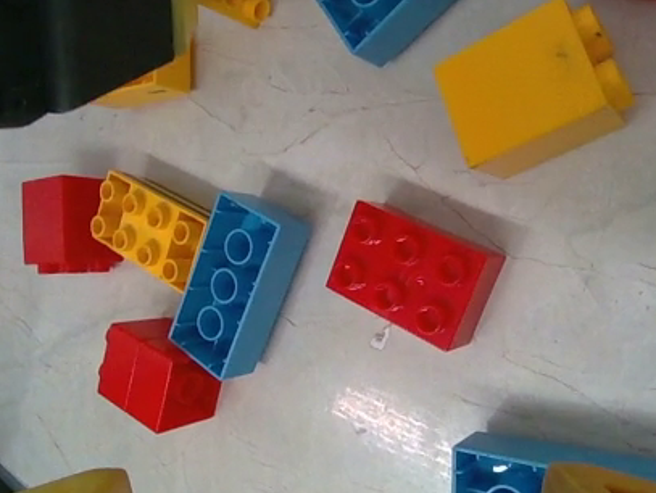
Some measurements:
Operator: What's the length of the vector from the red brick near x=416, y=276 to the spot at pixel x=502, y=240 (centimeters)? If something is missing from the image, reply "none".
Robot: approximately 3.0 centimeters
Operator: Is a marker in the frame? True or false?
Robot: false
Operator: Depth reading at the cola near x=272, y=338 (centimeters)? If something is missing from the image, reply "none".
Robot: none
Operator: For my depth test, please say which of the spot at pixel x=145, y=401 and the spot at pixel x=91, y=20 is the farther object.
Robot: the spot at pixel x=145, y=401
